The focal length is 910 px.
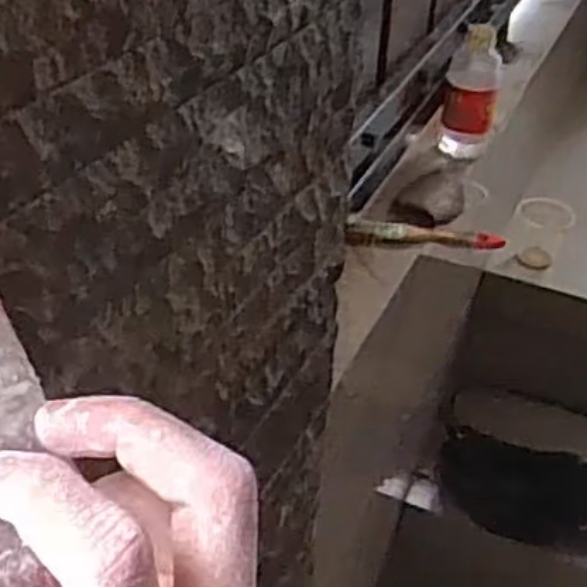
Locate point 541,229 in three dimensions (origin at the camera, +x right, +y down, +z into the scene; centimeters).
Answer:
(39.8, -10.4, 146.6)

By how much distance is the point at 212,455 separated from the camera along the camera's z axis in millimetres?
213

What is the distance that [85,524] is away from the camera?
0.627 ft

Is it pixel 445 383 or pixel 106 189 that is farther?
pixel 445 383

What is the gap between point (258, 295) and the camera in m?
0.445

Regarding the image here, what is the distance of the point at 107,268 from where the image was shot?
0.312 meters

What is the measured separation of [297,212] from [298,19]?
0.106m

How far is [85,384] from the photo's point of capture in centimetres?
32.0

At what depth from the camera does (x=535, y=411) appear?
1383 millimetres

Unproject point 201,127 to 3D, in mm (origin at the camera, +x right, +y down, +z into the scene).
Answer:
(-35, -62, 338)

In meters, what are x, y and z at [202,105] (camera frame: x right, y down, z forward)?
(-0.034, -0.070, 0.334)

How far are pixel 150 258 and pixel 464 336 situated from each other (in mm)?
1169

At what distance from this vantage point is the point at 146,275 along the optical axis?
1.114 ft

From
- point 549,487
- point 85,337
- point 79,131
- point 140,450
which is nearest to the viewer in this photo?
point 140,450

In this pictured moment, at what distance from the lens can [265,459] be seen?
0.526 metres

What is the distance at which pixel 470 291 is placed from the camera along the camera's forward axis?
1.412 meters

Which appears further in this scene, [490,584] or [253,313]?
[490,584]

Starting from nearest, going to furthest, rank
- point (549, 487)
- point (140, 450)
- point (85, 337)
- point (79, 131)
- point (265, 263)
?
1. point (140, 450)
2. point (79, 131)
3. point (85, 337)
4. point (265, 263)
5. point (549, 487)

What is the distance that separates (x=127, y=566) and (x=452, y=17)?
1019 millimetres

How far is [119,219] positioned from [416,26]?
0.771m

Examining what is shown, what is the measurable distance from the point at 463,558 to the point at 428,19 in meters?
0.794

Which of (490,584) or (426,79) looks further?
(490,584)

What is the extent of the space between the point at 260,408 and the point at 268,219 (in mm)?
115
